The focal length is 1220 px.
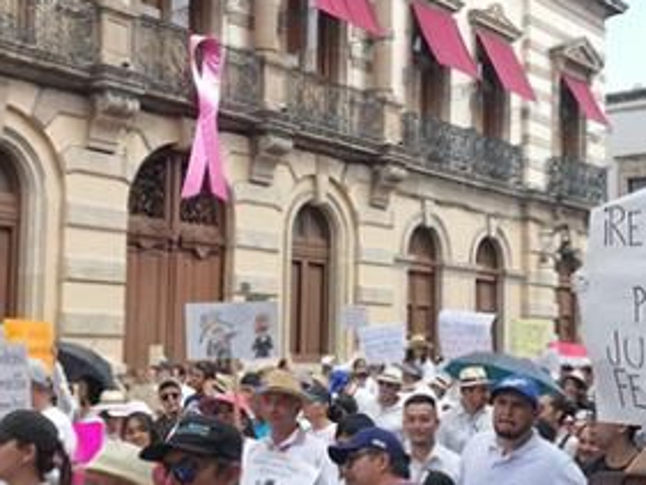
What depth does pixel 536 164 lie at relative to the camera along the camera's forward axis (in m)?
27.1

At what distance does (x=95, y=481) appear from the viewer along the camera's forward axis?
4435 mm

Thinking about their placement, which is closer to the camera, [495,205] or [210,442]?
[210,442]

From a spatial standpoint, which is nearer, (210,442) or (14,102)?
(210,442)

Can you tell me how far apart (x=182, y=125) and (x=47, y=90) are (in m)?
2.48

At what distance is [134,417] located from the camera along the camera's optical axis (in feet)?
26.5

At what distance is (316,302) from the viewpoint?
2098 centimetres

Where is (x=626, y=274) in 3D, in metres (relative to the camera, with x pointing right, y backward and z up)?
(1.23, -4.93, -0.13)

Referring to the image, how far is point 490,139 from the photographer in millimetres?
25754

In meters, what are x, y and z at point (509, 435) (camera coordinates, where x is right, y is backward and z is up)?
(0.93, -6.03, -0.96)

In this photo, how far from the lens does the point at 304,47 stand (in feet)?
68.5

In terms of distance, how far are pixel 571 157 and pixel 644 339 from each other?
24.7 metres

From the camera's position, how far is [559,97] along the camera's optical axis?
28472mm

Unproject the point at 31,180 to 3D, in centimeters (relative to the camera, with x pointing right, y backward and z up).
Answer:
(-376, -1576, 80)

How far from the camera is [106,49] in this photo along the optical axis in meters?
16.4

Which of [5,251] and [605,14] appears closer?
[5,251]

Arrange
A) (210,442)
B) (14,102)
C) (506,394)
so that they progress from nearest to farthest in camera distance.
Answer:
1. (210,442)
2. (506,394)
3. (14,102)

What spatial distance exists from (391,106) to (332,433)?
571 inches

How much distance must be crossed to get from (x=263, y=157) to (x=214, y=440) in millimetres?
15499

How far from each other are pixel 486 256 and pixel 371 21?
22.3ft

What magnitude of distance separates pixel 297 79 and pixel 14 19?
18.9 feet

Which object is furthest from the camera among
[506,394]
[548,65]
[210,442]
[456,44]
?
[548,65]

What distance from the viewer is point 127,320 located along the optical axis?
17.5 metres
